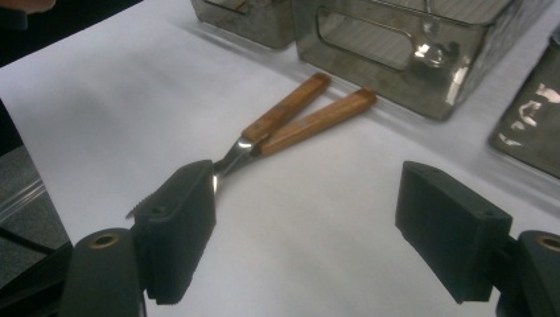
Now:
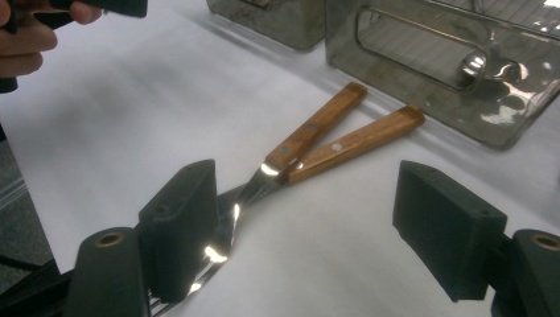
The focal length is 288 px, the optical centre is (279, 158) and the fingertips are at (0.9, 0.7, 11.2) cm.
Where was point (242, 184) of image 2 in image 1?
[222, 159]
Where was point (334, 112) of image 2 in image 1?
[301, 96]
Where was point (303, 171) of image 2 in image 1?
[273, 144]
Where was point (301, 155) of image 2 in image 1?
[272, 131]
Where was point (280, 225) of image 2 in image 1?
[255, 193]
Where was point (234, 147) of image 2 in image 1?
[216, 130]
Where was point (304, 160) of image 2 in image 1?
[275, 135]
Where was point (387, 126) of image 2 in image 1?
[345, 105]
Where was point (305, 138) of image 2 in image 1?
[275, 116]
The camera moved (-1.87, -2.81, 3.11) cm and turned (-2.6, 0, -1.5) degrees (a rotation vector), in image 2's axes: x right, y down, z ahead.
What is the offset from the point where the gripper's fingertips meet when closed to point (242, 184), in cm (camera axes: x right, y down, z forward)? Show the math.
In image 1: (222, 159)
Lens distortion: small
With the camera's turn undone = (222, 159) rotated by (2.6, 0, 1.5) degrees = (222, 144)
Shift in y = 144 - 184 = -40 px
Pixels from centre = 144 - 158 = -14 px
Depth = (focal length * move down - pixels from centre * move ahead) / shift = (288 * (-2.81) - (-14) * 3.11) / (-40) = (-809.28 - (-43.54)) / (-40) = -765.74 / (-40) = 19.1 cm
Right of the camera = (x - centre x) * depth / focal length = (242 - 279) * 19.1 / 288 = -2.5 cm
Down from the camera = (y - centre y) * depth / focal length = (184 - 158) * 19.1 / 288 = 1.7 cm
From the fingertips = (right, down, depth) - fingertips = (-2.5, 1.7, 19.1) - (0.9, 0.7, 11.2) = (-3.4, 1.0, 7.9) cm
Between the fingers? no
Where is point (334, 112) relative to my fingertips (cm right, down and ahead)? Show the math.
In image 1: (301, 96)
Lens distortion: small
With the camera's turn undone = (301, 96) rotated by (2.6, 0, 1.5) degrees = (303, 83)
Shift in x = 303 - 334 = -31 px
Pixels from centre = 303 - 279 = 24 px
Depth = (focal length * move right - pixels from centre * move ahead) / shift = (288 * (-1.87) - 24 * 3.11) / (-31) = (-538.56 - 74.64) / (-31) = -613.2 / (-31) = 19.8 cm
Right of the camera = (x - centre x) * depth / focal length = (334 - 279) * 19.8 / 288 = 3.8 cm
Down from the camera = (y - centre y) * depth / focal length = (112 - 158) * 19.8 / 288 = -3.2 cm
From the fingertips = (right, down, depth) - fingertips = (3.8, -3.2, 19.8) - (0.9, 0.7, 11.2) = (2.9, -3.9, 8.6) cm
Between the fingers? no
